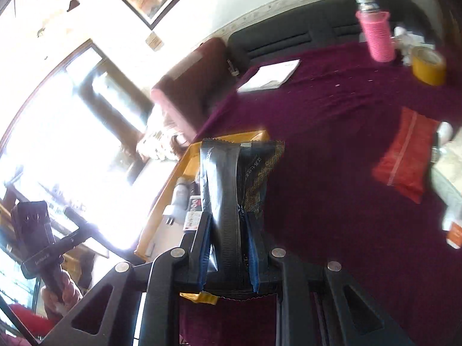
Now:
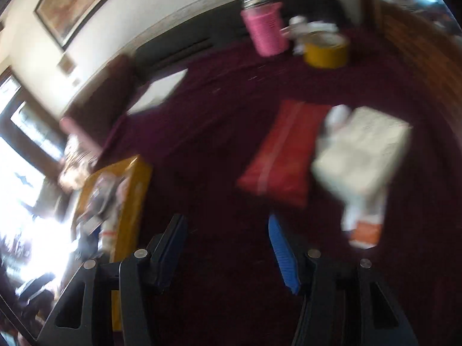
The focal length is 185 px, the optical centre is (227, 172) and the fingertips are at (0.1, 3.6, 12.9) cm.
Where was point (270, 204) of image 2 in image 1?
[395, 196]
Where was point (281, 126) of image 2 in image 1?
[405, 130]
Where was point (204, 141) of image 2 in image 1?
[331, 130]
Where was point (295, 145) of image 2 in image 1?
[416, 149]
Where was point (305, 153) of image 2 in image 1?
[424, 157]
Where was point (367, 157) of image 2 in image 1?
out of view
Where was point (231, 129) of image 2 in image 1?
[358, 124]
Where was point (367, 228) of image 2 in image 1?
[458, 231]
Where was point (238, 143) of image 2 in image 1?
[366, 138]
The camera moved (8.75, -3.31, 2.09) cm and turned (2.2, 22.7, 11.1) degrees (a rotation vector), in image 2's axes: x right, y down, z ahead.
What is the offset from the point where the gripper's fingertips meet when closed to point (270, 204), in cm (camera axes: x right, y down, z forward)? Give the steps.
Same point in image 1: (395, 196)
Lens distortion: too large to triangulate
Estimated depth ~ 21.0 cm
Right of the camera = (x - centre x) * depth / focal length = (270 - 227) * 21.0 / 185 = 4.9 cm
Down from the camera = (y - centre y) * depth / focal length = (204 - 172) * 21.0 / 185 = 3.6 cm
Offset = (right, down, depth) - fingertips = (4.9, 3.6, 21.0) - (0.1, 3.6, 12.9) = (4.8, 0.0, 8.1) cm
Between the fingers? no
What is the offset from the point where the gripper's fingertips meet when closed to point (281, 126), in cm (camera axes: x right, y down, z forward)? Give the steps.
Same point in image 1: (405, 130)
Lens distortion: too large to triangulate
Estimated depth ~ 23.6 cm
Right of the camera ~ 7.2 cm
Down from the camera ~ -6.2 cm
Offset = (right, down, depth) - fingertips = (7.2, -6.2, 23.6) - (0.1, 3.6, 12.9) = (7.1, -9.8, 10.7) cm
Between the fingers? no
